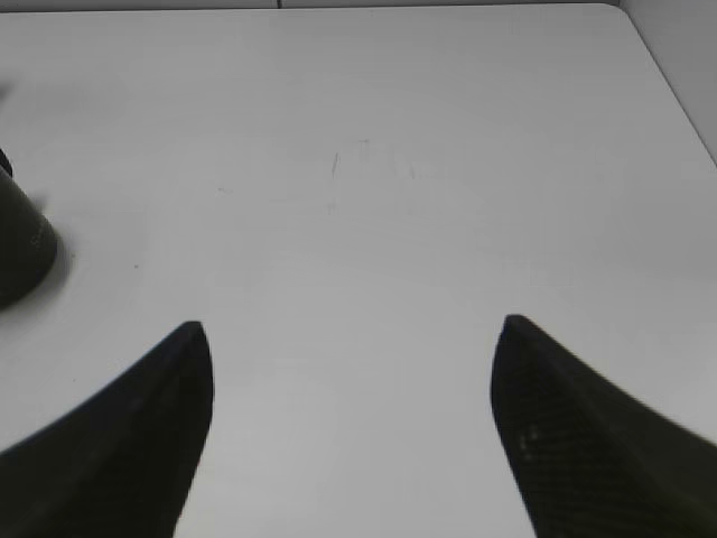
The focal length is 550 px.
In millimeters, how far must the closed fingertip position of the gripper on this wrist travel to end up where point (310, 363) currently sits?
240

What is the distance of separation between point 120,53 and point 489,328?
1.540ft

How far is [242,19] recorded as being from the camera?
61.4 centimetres

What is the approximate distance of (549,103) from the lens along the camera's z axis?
0.512m

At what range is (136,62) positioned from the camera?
1.850 feet

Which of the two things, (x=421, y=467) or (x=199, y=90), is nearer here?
(x=421, y=467)

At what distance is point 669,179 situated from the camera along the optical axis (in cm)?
44.9

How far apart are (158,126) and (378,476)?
14.26 inches

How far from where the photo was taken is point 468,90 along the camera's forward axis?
1.730 feet

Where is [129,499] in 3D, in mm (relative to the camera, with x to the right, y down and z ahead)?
(-33, 36, 79)

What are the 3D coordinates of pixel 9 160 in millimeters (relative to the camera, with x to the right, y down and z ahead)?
(-302, -75, 476)

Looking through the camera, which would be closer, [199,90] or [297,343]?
[297,343]

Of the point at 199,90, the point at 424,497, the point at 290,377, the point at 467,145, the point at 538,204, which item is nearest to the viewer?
the point at 424,497

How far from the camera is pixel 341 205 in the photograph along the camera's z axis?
438 millimetres

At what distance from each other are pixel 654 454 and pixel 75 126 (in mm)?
542

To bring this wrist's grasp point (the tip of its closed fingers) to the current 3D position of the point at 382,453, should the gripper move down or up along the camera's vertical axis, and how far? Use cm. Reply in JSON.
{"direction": "down", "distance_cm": 9.3}

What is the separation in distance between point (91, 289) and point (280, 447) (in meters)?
0.183

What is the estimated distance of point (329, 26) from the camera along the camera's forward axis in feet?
1.978

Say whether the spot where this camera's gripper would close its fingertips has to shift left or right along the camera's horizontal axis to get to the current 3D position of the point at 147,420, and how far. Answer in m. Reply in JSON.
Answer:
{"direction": "left", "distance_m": 0.032}

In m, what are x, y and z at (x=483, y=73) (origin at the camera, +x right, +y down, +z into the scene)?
(0.121, -0.172, 0.544)

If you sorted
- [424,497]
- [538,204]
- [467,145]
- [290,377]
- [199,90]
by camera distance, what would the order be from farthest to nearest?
[199,90] → [467,145] → [538,204] → [290,377] → [424,497]

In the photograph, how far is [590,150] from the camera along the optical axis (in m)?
0.472

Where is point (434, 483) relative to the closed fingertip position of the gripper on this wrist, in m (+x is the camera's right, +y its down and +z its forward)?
(0.042, 0.106, 0.188)

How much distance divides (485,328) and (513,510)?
4.39 inches

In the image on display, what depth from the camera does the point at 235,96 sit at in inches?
20.76

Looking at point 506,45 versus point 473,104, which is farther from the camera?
point 506,45

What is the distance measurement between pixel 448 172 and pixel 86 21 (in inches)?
17.67
